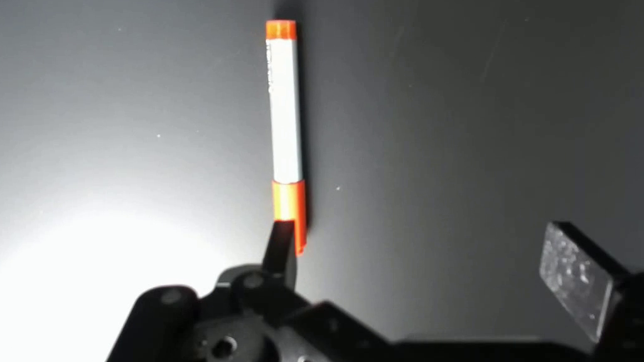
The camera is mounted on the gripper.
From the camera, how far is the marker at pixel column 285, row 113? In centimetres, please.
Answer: Approx. 26.5 cm.
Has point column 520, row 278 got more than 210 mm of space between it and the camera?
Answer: Yes.
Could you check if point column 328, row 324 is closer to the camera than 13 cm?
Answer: Yes.
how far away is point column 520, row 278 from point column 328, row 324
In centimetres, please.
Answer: Approx. 27.3 cm.
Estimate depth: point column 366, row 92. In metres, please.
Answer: Approx. 0.276 m.
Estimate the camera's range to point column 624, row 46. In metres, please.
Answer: Approx. 0.279 m.
